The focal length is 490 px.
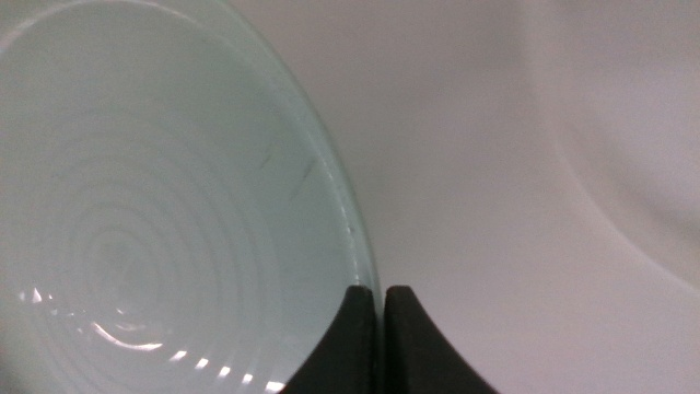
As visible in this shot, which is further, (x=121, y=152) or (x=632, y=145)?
(x=632, y=145)

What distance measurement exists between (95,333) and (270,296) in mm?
62

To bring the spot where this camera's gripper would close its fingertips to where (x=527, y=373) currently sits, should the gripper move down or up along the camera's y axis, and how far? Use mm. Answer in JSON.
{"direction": "down", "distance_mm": 31}

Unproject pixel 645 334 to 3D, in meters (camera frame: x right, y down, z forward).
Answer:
(0.106, 0.047, 0.173)

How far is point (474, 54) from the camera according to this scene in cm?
17.9

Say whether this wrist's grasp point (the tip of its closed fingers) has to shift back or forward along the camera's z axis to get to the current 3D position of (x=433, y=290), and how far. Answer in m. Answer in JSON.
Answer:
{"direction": "forward", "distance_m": 0.068}

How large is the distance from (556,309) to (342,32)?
0.13 m

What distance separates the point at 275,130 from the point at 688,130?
140 mm

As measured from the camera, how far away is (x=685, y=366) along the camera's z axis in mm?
171

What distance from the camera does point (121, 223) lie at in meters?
0.14

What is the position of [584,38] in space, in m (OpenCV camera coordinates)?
(0.083, -0.055, 0.171)

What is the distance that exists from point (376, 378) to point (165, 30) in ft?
0.33

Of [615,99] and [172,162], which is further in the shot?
[615,99]

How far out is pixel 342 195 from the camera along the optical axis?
193 mm

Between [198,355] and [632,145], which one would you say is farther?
[632,145]

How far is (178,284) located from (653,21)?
0.574 ft

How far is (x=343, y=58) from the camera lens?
0.616ft

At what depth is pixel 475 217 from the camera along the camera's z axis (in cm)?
18.3

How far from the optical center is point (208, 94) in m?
0.13

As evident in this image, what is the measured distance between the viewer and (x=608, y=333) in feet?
0.57

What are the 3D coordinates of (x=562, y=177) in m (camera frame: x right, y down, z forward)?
(0.078, -0.008, 0.176)

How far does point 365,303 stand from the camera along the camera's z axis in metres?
0.11

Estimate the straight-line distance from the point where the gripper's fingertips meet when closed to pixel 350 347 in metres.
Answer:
0.03

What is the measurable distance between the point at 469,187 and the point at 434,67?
46 millimetres

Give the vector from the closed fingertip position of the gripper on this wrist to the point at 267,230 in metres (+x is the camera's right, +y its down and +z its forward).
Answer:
(-0.027, -0.024, 0.013)
